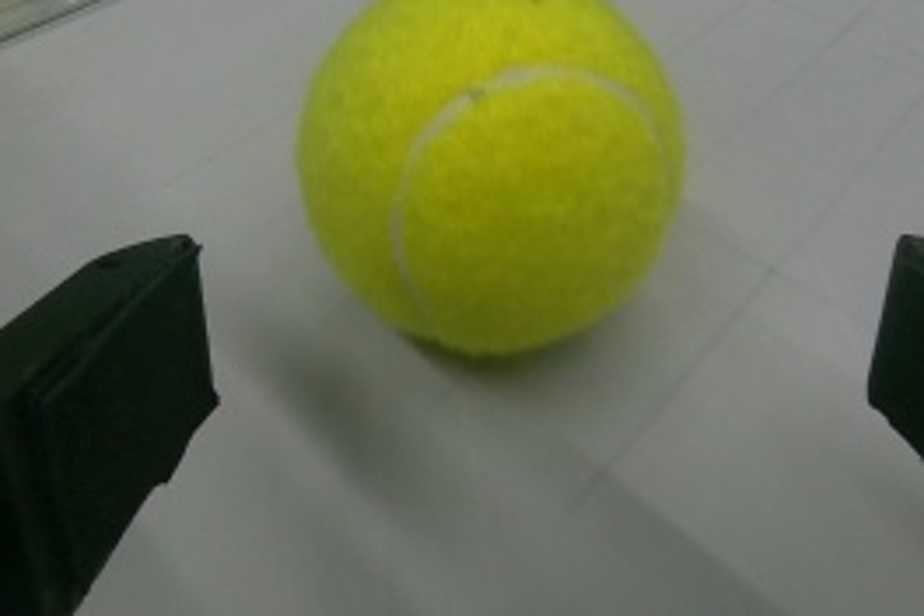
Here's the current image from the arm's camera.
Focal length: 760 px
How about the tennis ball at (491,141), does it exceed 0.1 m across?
no
